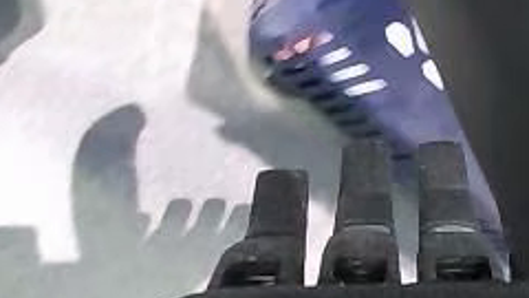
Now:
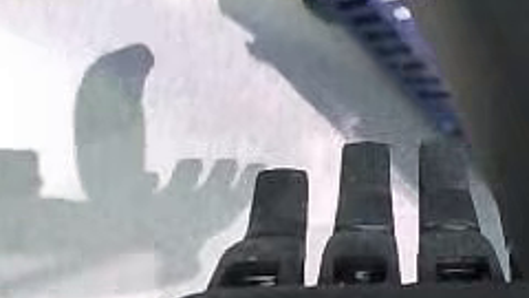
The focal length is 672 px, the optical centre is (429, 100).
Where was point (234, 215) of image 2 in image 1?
hidden
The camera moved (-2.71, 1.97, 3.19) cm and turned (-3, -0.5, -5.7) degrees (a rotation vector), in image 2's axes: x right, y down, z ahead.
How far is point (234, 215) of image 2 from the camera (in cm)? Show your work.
Match in image 1: hidden, so can't triangulate
Estimated depth ≈ 45.8 cm
